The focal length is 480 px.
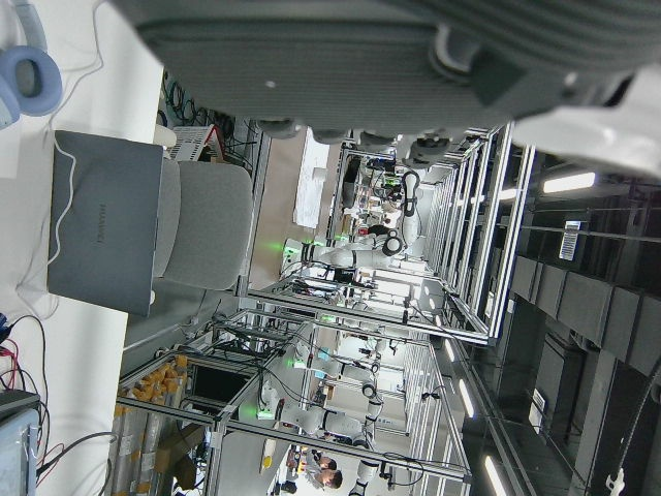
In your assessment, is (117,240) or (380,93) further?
(117,240)

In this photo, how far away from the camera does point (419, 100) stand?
0.100m

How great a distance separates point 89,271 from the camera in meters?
0.888

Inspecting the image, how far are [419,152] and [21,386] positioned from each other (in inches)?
37.69

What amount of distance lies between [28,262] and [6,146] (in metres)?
0.207

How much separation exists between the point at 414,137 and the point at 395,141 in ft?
0.080

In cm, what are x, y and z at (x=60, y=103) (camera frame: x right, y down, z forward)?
(-49.0, -25.6, 85.9)

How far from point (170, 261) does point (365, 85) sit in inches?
49.86

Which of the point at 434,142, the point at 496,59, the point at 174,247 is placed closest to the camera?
the point at 496,59

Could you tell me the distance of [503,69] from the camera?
82 mm

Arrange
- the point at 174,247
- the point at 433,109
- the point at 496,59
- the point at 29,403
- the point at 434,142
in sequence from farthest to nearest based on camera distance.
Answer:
the point at 174,247
the point at 29,403
the point at 434,142
the point at 433,109
the point at 496,59

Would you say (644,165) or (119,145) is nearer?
(644,165)

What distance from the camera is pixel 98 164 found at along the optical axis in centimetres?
87.1

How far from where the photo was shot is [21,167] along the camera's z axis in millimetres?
814

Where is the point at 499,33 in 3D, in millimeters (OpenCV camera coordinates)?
(26, -33, 74)

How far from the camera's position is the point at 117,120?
970 millimetres

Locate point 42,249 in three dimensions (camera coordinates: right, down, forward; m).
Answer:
(-0.530, 0.007, 0.874)

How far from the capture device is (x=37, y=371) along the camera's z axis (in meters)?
0.910

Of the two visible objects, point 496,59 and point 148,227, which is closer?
point 496,59

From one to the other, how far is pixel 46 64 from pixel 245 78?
85.4 cm

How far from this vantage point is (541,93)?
84 mm

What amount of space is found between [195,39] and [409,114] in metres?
0.047

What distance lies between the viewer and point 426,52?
0.086 meters
